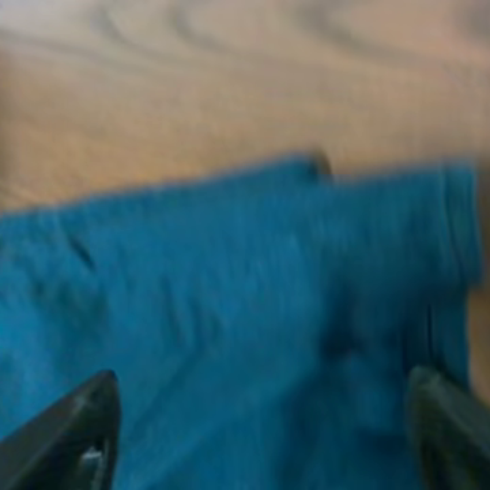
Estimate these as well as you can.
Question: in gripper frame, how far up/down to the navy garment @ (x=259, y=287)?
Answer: Move the gripper 3.7 centimetres down.

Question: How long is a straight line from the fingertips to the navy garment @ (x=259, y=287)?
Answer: My estimate: 11.9 centimetres.

